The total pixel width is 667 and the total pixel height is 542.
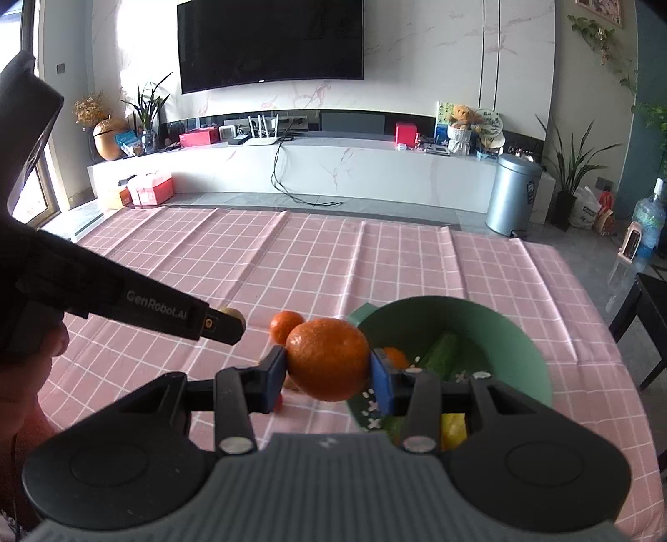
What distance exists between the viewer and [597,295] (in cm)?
106.8

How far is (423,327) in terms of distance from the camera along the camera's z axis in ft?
1.062

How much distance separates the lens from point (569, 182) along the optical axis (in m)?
1.447

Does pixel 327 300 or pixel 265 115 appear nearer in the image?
pixel 327 300

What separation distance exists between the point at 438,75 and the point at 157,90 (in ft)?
6.340

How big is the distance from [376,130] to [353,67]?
0.454 metres

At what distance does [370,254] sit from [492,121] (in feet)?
5.202

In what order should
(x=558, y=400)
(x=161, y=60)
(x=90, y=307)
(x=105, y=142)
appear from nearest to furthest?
(x=90, y=307) → (x=558, y=400) → (x=161, y=60) → (x=105, y=142)

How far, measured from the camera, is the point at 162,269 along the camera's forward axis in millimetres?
502

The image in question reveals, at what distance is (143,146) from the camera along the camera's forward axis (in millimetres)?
1830

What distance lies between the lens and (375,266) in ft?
1.652

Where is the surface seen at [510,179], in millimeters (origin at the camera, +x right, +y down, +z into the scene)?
(888, -499, 1295)

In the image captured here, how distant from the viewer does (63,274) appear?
0.064 metres

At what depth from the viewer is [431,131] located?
5.539 feet

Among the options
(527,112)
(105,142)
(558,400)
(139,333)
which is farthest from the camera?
(105,142)

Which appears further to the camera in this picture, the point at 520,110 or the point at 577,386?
the point at 520,110

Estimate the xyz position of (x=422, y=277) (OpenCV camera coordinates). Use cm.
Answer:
(14.7, -0.6, 48.0)

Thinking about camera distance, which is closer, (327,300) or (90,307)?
(90,307)

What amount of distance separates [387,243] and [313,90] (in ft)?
5.088

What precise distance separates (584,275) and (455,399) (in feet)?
5.491

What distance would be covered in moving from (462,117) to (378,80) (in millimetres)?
536

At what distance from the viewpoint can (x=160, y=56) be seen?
1539 mm

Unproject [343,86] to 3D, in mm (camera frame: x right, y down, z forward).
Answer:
(84, -1155, 1604)
